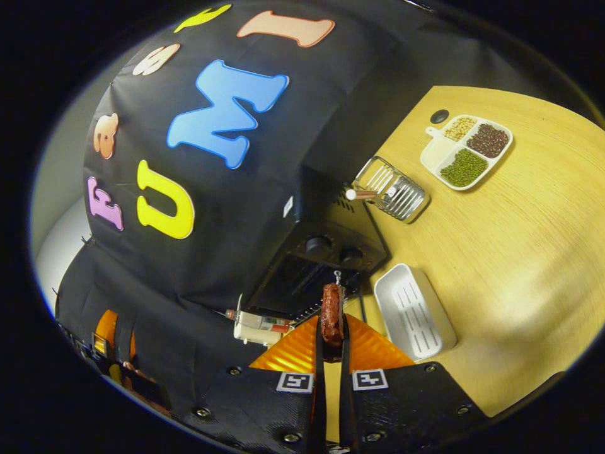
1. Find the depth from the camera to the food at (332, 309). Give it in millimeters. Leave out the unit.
107
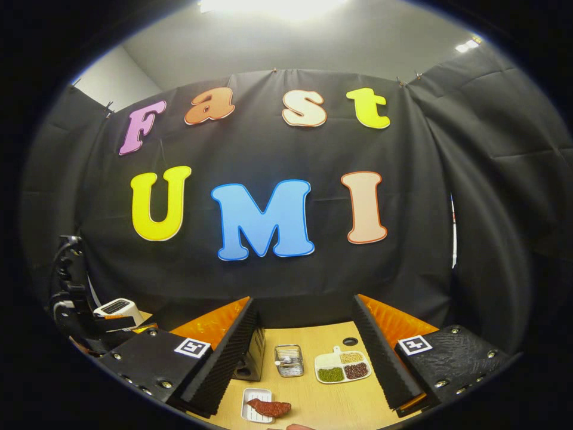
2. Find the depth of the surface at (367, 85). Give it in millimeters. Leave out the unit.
641
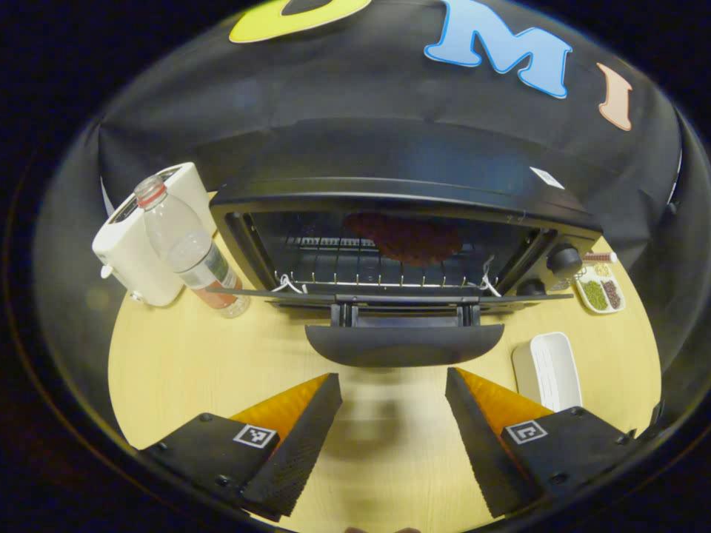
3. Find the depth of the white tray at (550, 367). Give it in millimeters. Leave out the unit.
206
